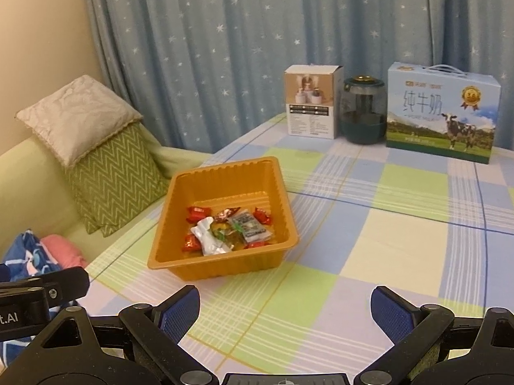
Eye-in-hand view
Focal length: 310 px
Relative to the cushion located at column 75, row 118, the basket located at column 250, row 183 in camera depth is closer.
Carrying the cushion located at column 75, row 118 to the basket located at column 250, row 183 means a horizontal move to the right in the frame.
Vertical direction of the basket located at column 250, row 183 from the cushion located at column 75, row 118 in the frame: down
